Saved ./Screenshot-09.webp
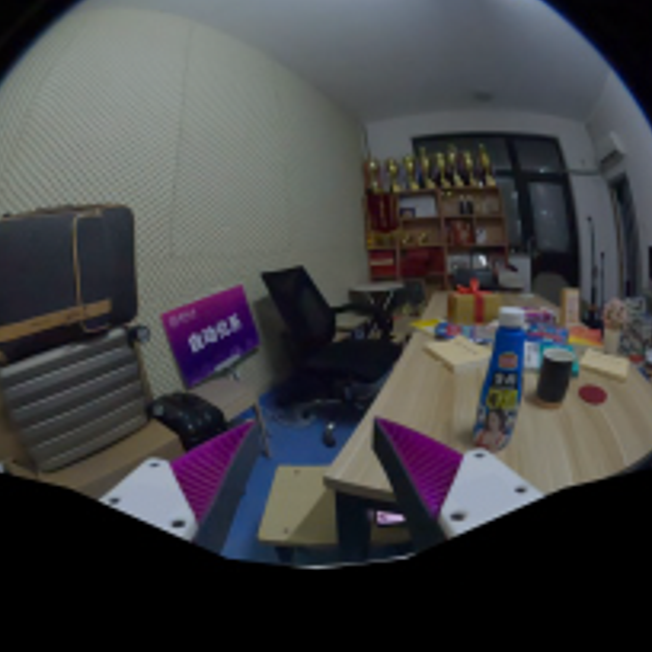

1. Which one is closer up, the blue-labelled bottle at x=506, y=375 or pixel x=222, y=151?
blue-labelled bottle at x=506, y=375
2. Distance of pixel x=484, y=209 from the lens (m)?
2.64
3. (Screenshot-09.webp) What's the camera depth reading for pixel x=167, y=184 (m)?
1.08
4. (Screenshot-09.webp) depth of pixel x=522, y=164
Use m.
2.28
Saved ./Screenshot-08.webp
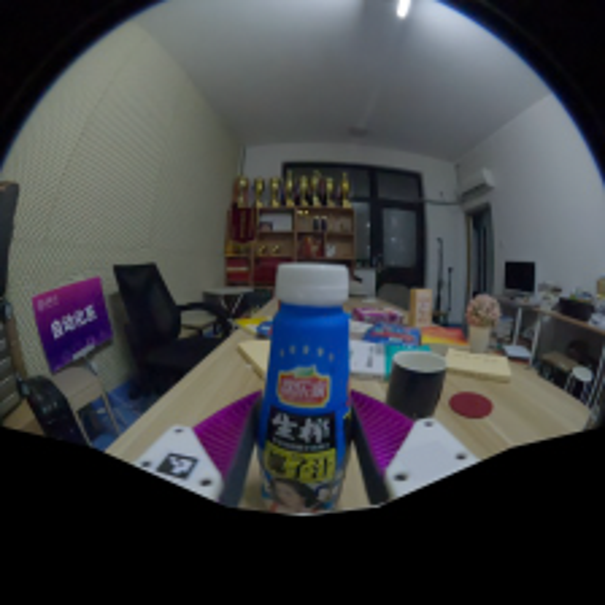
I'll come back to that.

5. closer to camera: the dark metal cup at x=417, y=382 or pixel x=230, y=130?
dark metal cup at x=417, y=382
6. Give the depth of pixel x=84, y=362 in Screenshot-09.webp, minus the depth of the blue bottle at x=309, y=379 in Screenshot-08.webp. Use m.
0.48
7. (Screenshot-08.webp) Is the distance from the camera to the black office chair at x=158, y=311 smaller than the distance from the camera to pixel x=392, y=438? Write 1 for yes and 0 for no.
0
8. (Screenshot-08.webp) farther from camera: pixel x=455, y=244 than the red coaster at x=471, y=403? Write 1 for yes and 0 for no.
1
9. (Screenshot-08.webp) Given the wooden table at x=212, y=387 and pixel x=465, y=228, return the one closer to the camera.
wooden table at x=212, y=387
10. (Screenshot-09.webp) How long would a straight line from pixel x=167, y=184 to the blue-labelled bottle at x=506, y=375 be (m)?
1.49
